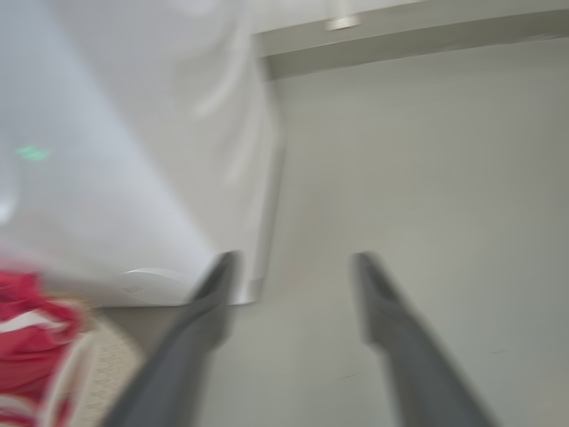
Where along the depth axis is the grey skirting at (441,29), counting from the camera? 73 cm
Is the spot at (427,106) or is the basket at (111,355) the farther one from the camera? the spot at (427,106)
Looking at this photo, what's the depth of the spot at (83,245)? 30 cm
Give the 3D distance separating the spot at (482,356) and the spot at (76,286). 50 cm
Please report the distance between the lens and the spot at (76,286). 39 cm
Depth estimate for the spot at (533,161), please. 46 cm
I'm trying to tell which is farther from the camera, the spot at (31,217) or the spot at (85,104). the spot at (31,217)
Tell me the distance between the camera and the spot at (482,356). 31 cm
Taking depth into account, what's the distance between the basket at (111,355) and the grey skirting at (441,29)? 96 cm
